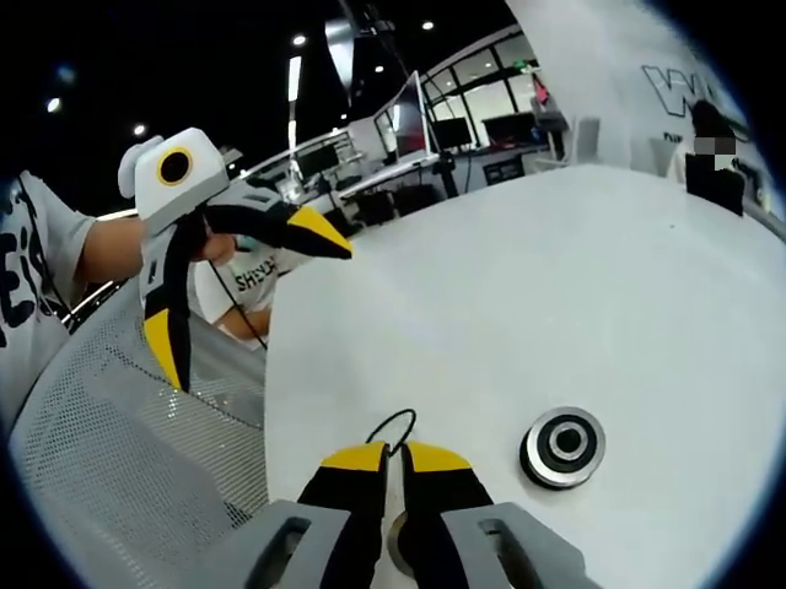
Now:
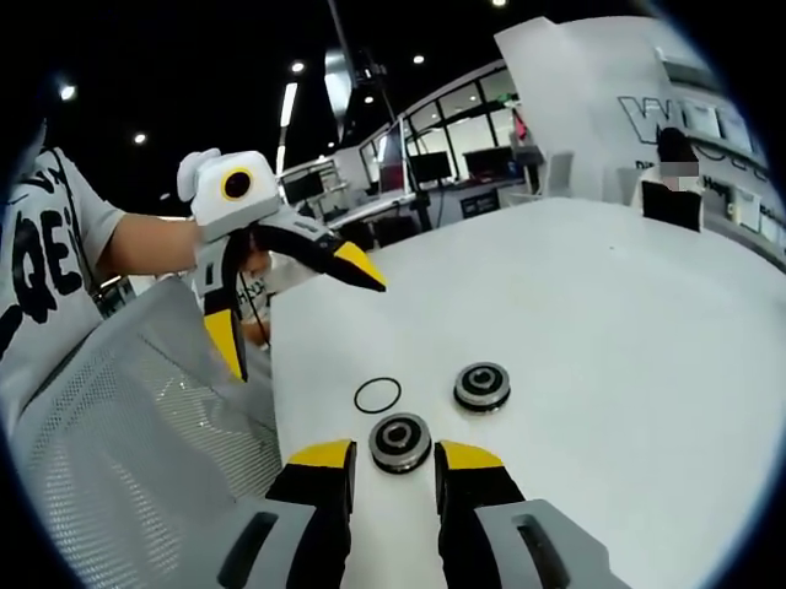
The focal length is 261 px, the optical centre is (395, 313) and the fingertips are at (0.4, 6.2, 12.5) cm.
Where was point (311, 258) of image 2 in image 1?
[266, 231]
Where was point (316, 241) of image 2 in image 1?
[267, 211]
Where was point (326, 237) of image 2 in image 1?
[279, 205]
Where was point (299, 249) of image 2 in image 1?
[252, 224]
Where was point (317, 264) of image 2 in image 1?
[272, 237]
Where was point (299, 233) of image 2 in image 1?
[248, 206]
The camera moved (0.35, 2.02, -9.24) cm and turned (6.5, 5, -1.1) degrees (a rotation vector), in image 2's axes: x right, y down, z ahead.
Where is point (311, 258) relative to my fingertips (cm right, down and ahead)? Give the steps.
Match in image 1: (266, 231)
Lens distortion: large, but it mostly cancels out here
Corrected for the turn = (266, 231) rotated by (-6.5, -5, 1.1) degrees = (242, 257)
Disparity in x = 242 - 311 = -69 px
Pixels from centre = 242 - 395 = -153 px
Depth = (focal length × move right - pixels from centre × move ahead) / disparity = (261 × 0.35 - (-153) × (-9.24)) / (-69) = (91.35 - 1413.72) / (-69) = -1322.37 / (-69) = 19.2 cm
Right of the camera ≈ -6.5 cm
Down from the camera ≈ -4.3 cm
From the fingertips = (right, down, depth) - fingertips = (-6.5, -4.3, 19.2) - (0.4, 6.2, 12.5) = (-6.9, -10.5, 6.7) cm
Between the fingers? no
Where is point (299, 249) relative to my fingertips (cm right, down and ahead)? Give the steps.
Match in image 1: (252, 224)
Lens distortion: large, but it mostly cancels out here
Corrected for the turn = (252, 224) rotated by (-6.5, -5, 1.1) degrees = (228, 249)
Disparity in x = 228 - 299 = -71 px
Pixels from centre = 228 - 395 = -167 px
Depth = (focal length × move right - pixels from centre × move ahead) / disparity = (261 × 0.35 - (-167) × (-9.24)) / (-71) = (91.35 - 1543.08) / (-71) = -1451.73 / (-71) = 20.4 cm
Right of the camera ≈ -8.1 cm
Down from the camera ≈ -5.4 cm
From the fingertips = (right, down, depth) - fingertips = (-8.1, -5.4, 20.4) - (0.4, 6.2, 12.5) = (-8.5, -11.6, 7.9) cm
Between the fingers? no
